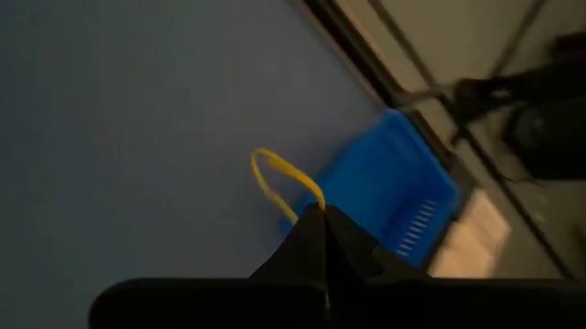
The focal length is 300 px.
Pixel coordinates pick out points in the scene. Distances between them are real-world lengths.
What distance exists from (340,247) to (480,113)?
1.869 m

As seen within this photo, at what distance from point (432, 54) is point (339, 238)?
1.779m

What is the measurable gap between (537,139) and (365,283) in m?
2.168

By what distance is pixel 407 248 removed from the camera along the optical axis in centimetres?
28.2

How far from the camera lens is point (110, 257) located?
21.4 centimetres

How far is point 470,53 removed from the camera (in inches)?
67.49

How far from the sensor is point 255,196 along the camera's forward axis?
264 mm

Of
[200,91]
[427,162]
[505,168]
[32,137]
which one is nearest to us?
[32,137]

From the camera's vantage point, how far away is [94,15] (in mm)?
217

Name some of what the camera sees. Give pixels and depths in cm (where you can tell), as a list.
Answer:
- blue basket [394,186]: 32.6 cm
- yellow band [284,186]

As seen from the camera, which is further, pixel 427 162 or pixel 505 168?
pixel 505 168

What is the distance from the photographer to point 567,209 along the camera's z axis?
6.863 ft

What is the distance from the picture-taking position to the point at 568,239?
208.0cm

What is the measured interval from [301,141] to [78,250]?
0.641 feet

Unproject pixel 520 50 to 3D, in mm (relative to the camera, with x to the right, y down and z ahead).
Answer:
(1476, -757, 1933)

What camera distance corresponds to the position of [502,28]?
6.106 ft

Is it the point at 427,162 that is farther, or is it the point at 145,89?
the point at 427,162

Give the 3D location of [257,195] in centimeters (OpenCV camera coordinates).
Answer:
(-3.3, 2.6, 26.5)
